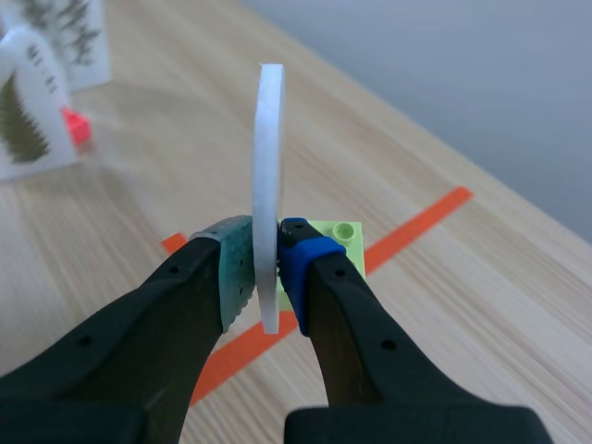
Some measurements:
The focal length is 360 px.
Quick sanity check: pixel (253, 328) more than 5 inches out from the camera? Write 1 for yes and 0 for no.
1
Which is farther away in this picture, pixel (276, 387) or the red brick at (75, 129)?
I'd go with the red brick at (75, 129).
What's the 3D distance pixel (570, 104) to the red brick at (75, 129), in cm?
About 92.6 centimeters apart.
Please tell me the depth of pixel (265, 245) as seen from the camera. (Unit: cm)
The camera is 8.9 centimeters from pixel (265, 245).
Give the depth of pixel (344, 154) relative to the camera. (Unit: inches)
Pixel (344, 154) sits about 16.7 inches away.
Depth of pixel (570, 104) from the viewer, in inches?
It's 30.6 inches away.
